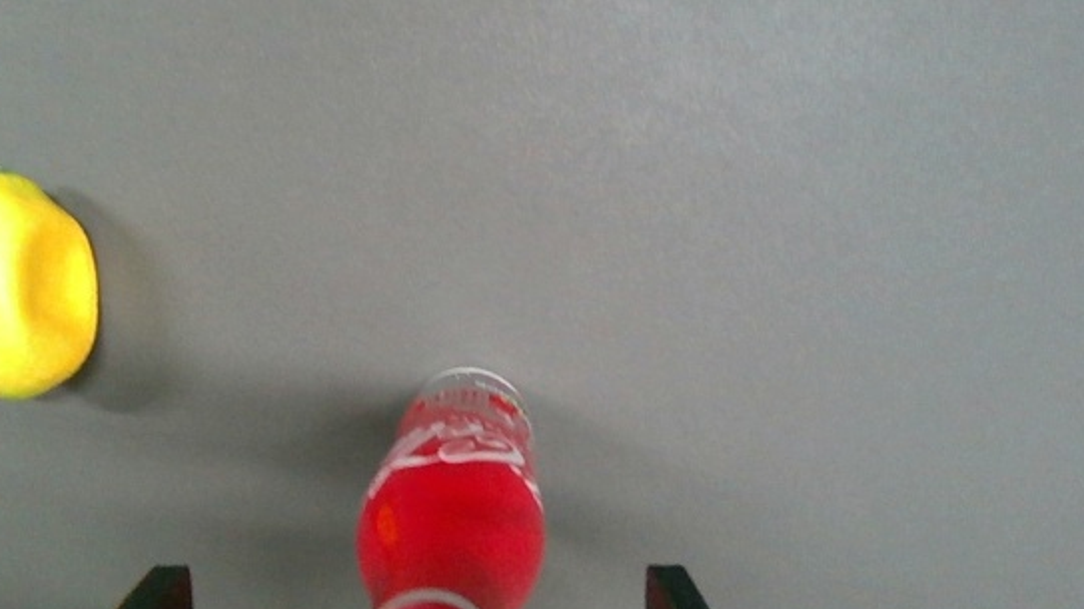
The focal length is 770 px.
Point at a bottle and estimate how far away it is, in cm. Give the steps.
Pixel: (452, 514)
Edge pixels: (362, 571), (535, 579)
Size in the image = sqrt((535 - 362)^2 + (579 - 571)^2) = 173 px
True size: about 4.1 cm
Depth = focal length * true size / size in the image = 770 * 4.1 / 173 = 18.2 cm
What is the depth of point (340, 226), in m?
0.31
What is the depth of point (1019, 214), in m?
0.30
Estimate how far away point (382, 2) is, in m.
0.29
